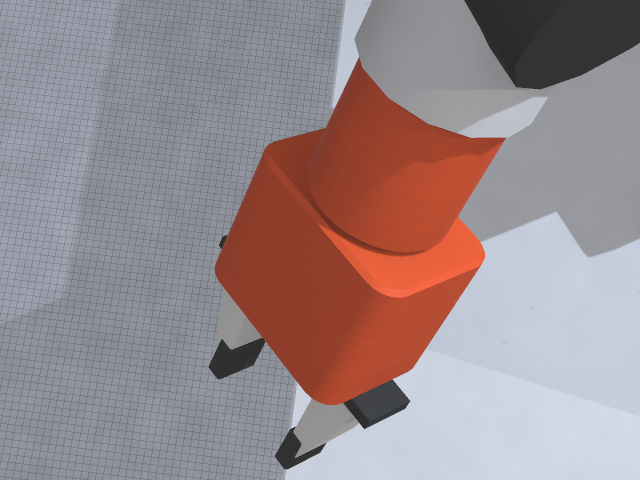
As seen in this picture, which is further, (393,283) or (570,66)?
(393,283)

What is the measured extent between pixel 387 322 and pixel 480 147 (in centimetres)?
6.8

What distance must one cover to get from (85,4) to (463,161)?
5.156ft

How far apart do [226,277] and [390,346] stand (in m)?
0.07

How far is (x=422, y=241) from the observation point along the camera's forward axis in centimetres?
38.1

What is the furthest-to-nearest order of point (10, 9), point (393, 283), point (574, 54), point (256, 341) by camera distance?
point (10, 9)
point (256, 341)
point (393, 283)
point (574, 54)

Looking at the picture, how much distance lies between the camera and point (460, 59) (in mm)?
323

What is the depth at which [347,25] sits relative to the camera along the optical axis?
0.91 metres

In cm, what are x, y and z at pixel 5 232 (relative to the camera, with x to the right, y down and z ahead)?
(-46.4, -1.1, 173.0)

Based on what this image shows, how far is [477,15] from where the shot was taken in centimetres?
30.7

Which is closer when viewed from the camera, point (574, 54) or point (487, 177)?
point (574, 54)

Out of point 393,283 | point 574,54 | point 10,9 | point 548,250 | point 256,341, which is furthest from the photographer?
point 10,9

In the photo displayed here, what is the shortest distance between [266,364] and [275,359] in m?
0.01

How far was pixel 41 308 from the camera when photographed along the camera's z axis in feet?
5.57

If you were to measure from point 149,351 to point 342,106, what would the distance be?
135.2 centimetres

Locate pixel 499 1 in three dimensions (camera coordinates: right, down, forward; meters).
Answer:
(0.045, -0.060, 0.293)

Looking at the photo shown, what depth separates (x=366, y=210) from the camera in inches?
14.60

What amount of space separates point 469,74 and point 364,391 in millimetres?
141

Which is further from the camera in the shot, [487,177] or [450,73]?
[487,177]

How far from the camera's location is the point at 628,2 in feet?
0.99

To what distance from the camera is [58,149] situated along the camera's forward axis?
5.794ft

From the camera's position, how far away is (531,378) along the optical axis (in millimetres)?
829

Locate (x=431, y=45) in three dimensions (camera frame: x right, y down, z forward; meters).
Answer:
(0.031, -0.054, 0.325)
